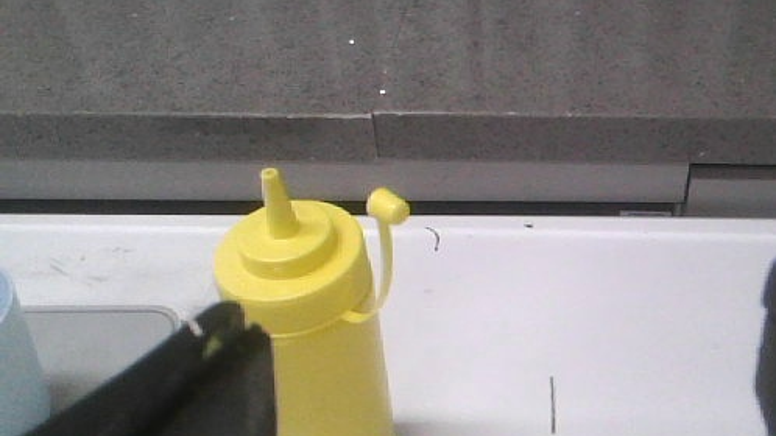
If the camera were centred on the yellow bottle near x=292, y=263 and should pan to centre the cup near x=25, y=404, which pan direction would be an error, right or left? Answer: right
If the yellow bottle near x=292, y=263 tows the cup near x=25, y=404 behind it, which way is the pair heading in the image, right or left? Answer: right
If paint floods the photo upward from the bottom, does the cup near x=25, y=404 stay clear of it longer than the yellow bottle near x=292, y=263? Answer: no
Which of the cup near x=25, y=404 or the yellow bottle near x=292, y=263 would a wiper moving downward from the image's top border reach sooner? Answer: the yellow bottle
